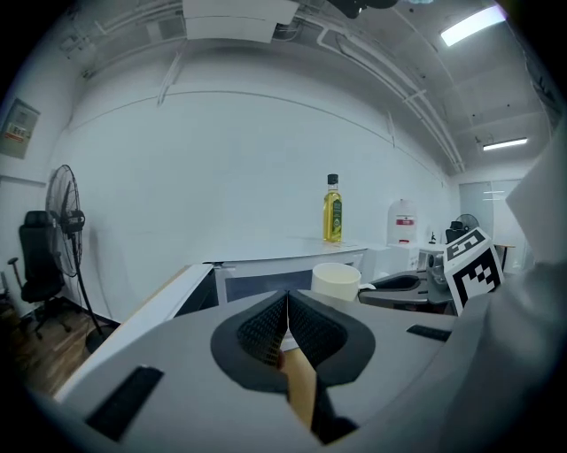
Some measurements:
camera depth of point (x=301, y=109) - 0.959 m.
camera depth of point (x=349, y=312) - 0.066 m.
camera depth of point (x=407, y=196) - 1.435 m.
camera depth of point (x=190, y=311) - 0.087 m.
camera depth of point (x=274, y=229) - 0.921 m.
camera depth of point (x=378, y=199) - 1.234 m.
